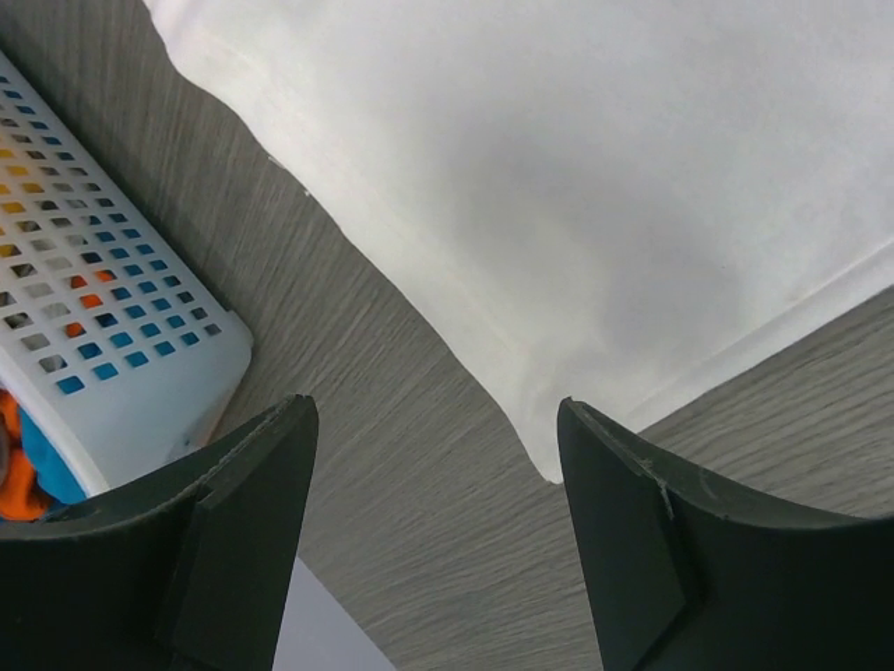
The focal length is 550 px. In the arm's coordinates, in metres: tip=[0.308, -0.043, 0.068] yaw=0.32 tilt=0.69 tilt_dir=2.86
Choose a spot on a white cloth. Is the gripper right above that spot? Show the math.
White cloth: at (622, 196)
Where the gripper would land: (527, 326)
Gap right in the image: about 0.026 m
Gap up in the image: about 0.049 m
Image right, in the arm's axes = (cos(yaw), sin(yaw)) = (cos(0.32), sin(0.32)) = (0.949, 0.315)
Image up, in the arm's axes = (-sin(yaw), cos(yaw)) = (-0.315, 0.949)
Move = gap right * image right + gap up * image up = 0.026 * (0.949, 0.315) + 0.049 * (-0.315, 0.949) = (0.009, 0.055) m
Target = tip + move = (0.308, -0.043) + (0.009, 0.055) = (0.317, 0.012) m
Length of the move = sqrt(0.009^2 + 0.055^2) = 0.056 m
Lined up (within 0.02 m)? 0.056 >= 0.02, so no
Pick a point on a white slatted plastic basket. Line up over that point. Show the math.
White slatted plastic basket: at (126, 362)
Where the gripper would land: (527, 326)
Gap right in the image: about -0.142 m
Gap up in the image: about -0.027 m
Image right, in the arm's axes = (cos(yaw), sin(yaw)) = (cos(0.32), sin(0.32)) = (0.949, 0.315)
Image up, in the arm's axes = (-sin(yaw), cos(yaw)) = (-0.315, 0.949)
Move = gap right * image right + gap up * image up = -0.142 * (0.949, 0.315) + (-0.027) * (-0.315, 0.949) = (-0.126, -0.070) m
Target = tip + move = (0.308, -0.043) + (-0.126, -0.070) = (0.182, -0.113) m
Length of the move = sqrt((-0.126)^2 + (-0.070)^2) = 0.144 m
Already lined up (within 0.02 m)? 0.144 >= 0.02, so no
